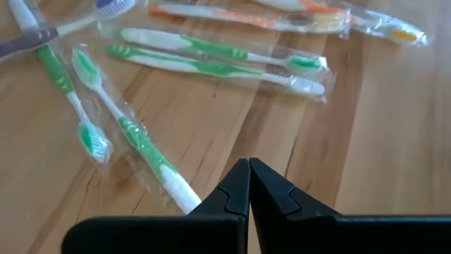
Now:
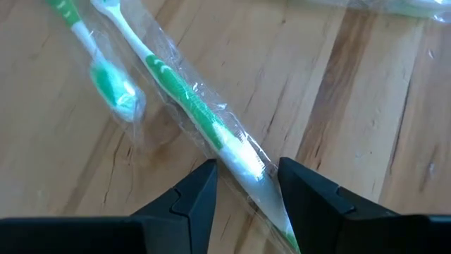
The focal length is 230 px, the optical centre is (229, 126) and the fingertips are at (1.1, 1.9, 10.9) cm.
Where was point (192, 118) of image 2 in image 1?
[147, 161]
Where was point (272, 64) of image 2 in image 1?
[204, 125]
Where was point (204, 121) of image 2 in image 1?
[157, 163]
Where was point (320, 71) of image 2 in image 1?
[236, 130]
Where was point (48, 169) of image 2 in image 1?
[37, 196]
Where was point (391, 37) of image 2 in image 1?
[285, 109]
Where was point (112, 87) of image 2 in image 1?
[91, 140]
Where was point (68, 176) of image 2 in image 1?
[51, 201]
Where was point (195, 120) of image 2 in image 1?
[149, 162]
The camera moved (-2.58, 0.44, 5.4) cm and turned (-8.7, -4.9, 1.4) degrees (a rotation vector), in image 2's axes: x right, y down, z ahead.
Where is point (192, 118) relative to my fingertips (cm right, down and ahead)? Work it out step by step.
In image 1: (147, 161)
Lens distortion: small, but the point shifts too little to triangulate reliably
Estimated depth ≈ 10.1 cm
Right of the camera = (x - centre x) × depth / focal length = (192 - 229) × 10.1 / 230 = -1.6 cm
Down from the camera = (y - centre y) × depth / focal length = (118 - 126) × 10.1 / 230 = -0.4 cm
Offset = (right, down, depth) - fingertips = (-1.6, -0.4, 10.1) - (1.1, 1.9, 10.9) = (-2.7, -2.3, -0.8) cm
If I closed now, would that point be between the fingertips? no
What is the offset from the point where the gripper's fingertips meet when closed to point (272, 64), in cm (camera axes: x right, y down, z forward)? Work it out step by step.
In image 1: (204, 125)
Lens distortion: small
Corrected for the turn = (204, 125) rotated by (8.7, 4.9, -1.4) degrees = (223, 90)
Shift in x = 223 - 272 = -49 px
Pixels from centre = 223 - 229 = -6 px
Depth = (focal length × move right - pixels from centre × move ahead) / shift = (230 × (-2.58) - (-6) × 5.4) / (-49) = (-593.4 - (-32.4)) / (-49) = -561 / (-49) = 11.4 cm
Right of the camera = (x - centre x) × depth / focal length = (272 - 229) × 11.4 / 230 = 2.1 cm
Down from the camera = (y - centre y) × depth / focal length = (64 - 126) × 11.4 / 230 = -3.1 cm
Offset = (right, down, depth) - fingertips = (2.1, -3.1, 11.4) - (1.1, 1.9, 10.9) = (1.0, -5.0, 0.5) cm
If I closed now, would that point be between the fingertips? no
